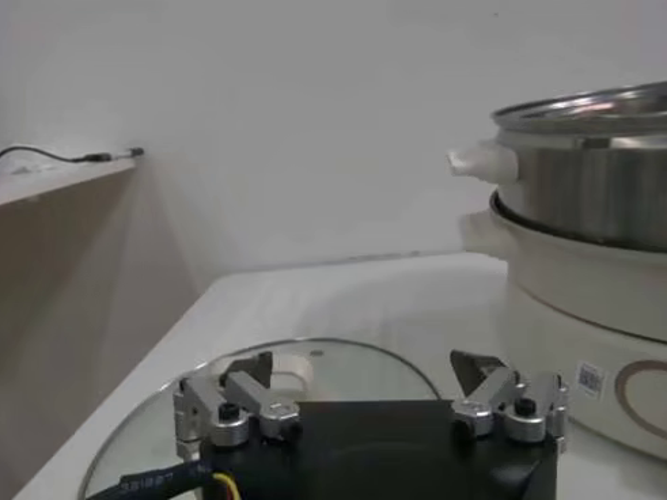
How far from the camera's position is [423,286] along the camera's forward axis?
23.31 inches

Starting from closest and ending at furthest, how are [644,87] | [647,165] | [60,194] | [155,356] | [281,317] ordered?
[647,165] < [644,87] < [155,356] < [281,317] < [60,194]

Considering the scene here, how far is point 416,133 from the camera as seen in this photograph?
0.644m

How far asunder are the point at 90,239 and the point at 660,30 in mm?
897

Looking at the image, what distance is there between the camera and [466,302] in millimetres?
532

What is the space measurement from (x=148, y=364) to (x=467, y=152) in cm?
39.8

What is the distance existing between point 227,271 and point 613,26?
65.4 cm

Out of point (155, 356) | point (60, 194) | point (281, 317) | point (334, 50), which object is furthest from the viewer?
point (60, 194)

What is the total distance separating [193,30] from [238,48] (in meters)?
0.069

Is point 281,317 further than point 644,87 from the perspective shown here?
Yes

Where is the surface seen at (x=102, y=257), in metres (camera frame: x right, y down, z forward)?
(-0.398, 0.013, 0.771)

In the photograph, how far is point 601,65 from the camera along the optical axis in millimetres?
584

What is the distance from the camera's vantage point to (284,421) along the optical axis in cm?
15.1

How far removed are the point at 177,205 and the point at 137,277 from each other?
0.155 metres

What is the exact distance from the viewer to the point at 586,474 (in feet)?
0.919

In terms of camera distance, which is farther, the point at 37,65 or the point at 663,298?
the point at 37,65

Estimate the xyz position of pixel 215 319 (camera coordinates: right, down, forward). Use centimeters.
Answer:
(-15.3, 9.1, 57.8)

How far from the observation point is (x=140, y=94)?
0.676 meters

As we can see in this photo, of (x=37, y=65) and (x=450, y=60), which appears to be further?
(x=37, y=65)

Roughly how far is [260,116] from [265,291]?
258 millimetres

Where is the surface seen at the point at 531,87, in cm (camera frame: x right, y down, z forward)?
(27.1, -22.1, 60.5)

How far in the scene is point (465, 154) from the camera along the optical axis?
0.335 metres

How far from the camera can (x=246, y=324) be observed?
0.554 m
